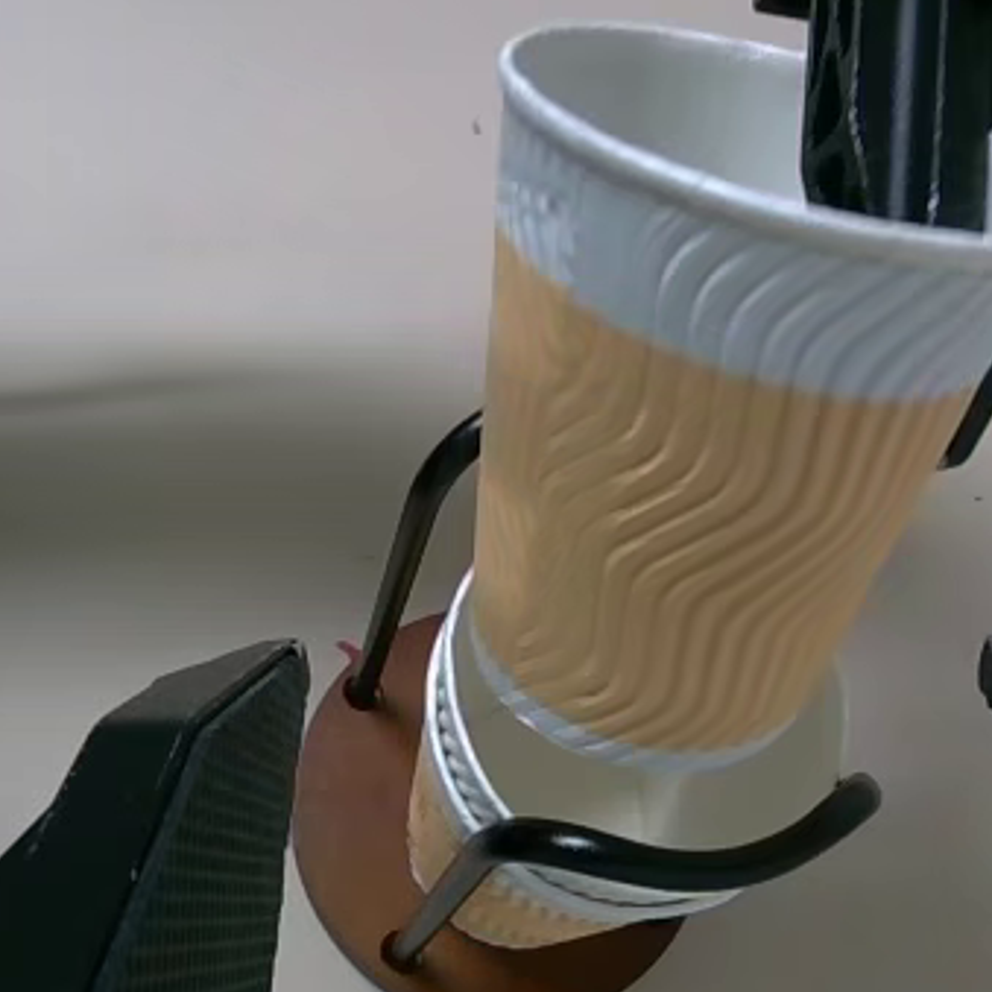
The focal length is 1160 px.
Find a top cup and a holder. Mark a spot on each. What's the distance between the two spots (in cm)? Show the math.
Top cup: pixel (735, 367), depth ≈ 12.2 cm
Holder: pixel (384, 923), depth ≈ 27.6 cm
Difference in the image plane ≈ 12.1 cm
Depth difference = 27.6 - 12.2 = 15.4 cm
Total distance = sqrt(difference in the image plane^2 + depth difference^2) = sqrt(12.1^2 + 15.4^2) = 19.6 cm
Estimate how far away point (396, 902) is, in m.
0.28
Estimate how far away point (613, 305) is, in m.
0.12
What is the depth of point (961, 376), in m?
0.13
